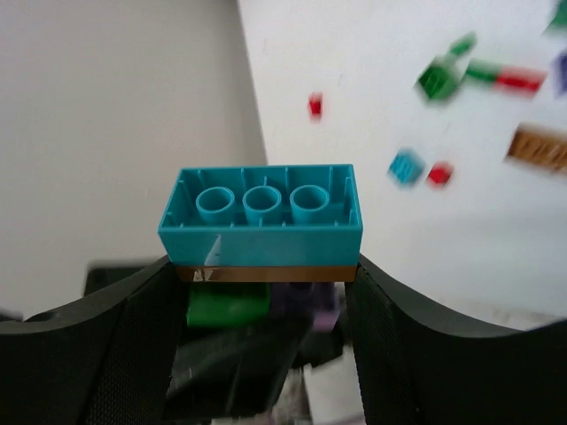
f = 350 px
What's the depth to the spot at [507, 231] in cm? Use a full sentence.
The spot at [507, 231] lies at roughly 34.4 centimeters from the camera.
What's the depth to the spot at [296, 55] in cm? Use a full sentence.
The spot at [296, 55] lies at roughly 61.3 centimeters from the camera.
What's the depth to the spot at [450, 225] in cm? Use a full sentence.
The spot at [450, 225] lies at roughly 40.0 centimeters from the camera.
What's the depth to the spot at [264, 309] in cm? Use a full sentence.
The spot at [264, 309] lies at roughly 14.2 centimeters from the camera.
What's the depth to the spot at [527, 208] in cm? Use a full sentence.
The spot at [527, 208] lies at roughly 32.6 centimeters from the camera.
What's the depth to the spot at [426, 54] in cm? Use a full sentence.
The spot at [426, 54] lies at roughly 39.2 centimeters from the camera.
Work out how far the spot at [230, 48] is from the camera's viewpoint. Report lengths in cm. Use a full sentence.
The range from the camera to the spot at [230, 48] is 84.8 centimeters.
